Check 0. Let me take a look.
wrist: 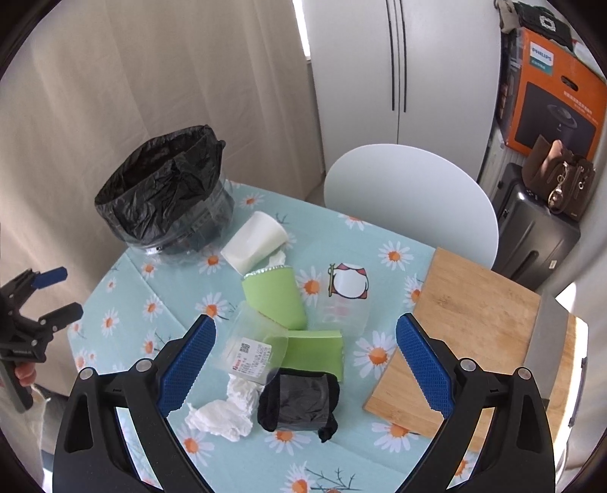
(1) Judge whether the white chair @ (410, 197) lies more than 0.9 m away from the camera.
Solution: Nope.
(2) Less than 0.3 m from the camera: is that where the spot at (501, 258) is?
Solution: Nope.
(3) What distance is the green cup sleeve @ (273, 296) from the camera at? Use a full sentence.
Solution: In camera coordinates, the green cup sleeve @ (273, 296) has a depth of 0.277 m.
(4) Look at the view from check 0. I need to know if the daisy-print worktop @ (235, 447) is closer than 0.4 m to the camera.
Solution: Yep.
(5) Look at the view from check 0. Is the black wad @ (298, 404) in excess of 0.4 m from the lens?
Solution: Nope.
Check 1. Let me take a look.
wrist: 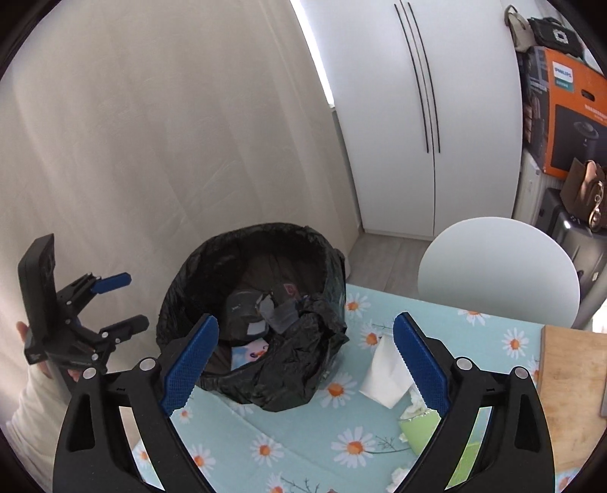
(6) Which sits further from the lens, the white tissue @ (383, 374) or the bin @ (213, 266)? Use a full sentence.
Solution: Of the bin @ (213, 266) and the white tissue @ (383, 374), the more distant from the viewpoint is the bin.
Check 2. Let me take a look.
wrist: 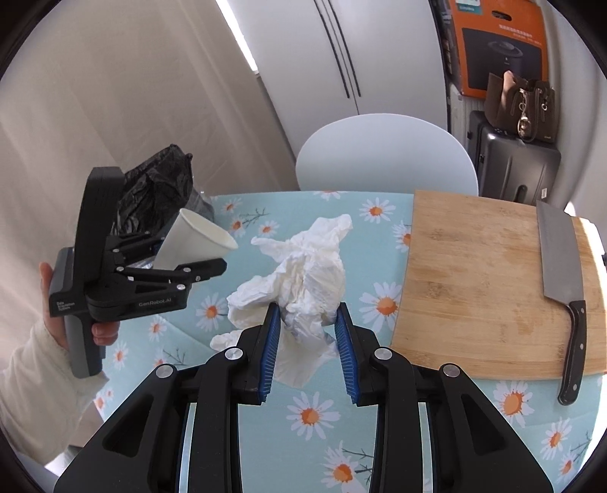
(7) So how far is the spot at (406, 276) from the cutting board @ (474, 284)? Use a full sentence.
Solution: In the real scene, the spot at (406, 276) and the cutting board @ (474, 284) are separated by 0.082 m, point to point.
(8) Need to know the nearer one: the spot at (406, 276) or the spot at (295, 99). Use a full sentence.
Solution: Of the spot at (406, 276) and the spot at (295, 99), nearest the camera position is the spot at (406, 276).
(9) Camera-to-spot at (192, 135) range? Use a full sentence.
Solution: Seen from the camera, the spot at (192, 135) lies at a depth of 0.781 m.
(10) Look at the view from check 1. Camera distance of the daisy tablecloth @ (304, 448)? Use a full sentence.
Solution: The estimated depth of the daisy tablecloth @ (304, 448) from the camera is 0.244 m.
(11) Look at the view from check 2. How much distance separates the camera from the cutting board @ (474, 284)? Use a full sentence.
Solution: The cutting board @ (474, 284) appears at a camera distance of 0.204 m.
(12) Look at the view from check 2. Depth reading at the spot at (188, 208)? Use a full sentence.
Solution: The spot at (188, 208) is at a depth of 0.335 m.
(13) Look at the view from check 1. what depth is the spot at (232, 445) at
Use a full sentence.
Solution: Relative to the camera, the spot at (232, 445) sits at a depth of 0.263 m.
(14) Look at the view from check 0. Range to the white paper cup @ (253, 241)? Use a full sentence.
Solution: Along the camera's viewing axis, the white paper cup @ (253, 241) is 0.333 m out.
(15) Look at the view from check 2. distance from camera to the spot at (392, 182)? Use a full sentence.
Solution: The camera depth at the spot at (392, 182) is 0.422 m.
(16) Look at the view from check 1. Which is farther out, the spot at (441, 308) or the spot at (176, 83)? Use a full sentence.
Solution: Of the pair the spot at (441, 308) and the spot at (176, 83), the one farther out is the spot at (176, 83).
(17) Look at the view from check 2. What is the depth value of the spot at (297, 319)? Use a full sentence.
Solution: The depth of the spot at (297, 319) is 0.121 m.
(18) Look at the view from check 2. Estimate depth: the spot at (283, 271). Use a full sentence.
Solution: The spot at (283, 271) is at a depth of 0.130 m.
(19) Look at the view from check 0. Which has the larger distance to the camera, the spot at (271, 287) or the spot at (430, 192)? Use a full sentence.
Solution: Between the spot at (430, 192) and the spot at (271, 287), the one that lies farther from the camera is the spot at (430, 192).
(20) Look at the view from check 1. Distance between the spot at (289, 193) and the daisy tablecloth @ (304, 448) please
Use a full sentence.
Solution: The 3D distance between the spot at (289, 193) and the daisy tablecloth @ (304, 448) comes to 0.806 m.
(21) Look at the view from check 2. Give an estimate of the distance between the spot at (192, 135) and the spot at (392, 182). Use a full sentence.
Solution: The vector from the spot at (192, 135) to the spot at (392, 182) has a length of 0.791 m.
